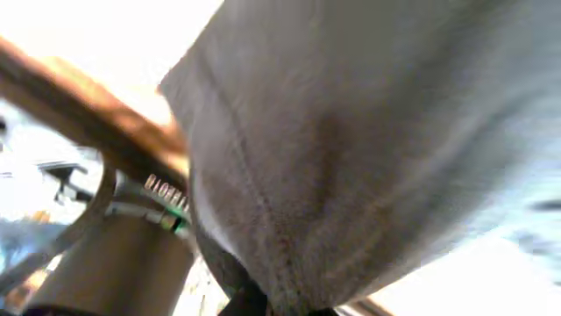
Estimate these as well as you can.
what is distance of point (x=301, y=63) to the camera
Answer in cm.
about 12.2 cm
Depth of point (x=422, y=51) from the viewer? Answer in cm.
about 11.6 cm
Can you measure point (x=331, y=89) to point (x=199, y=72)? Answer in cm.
about 6.2 cm
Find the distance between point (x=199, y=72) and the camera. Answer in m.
about 0.133 m
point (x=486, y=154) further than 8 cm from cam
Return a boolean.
true
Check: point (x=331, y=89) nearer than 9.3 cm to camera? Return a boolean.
false
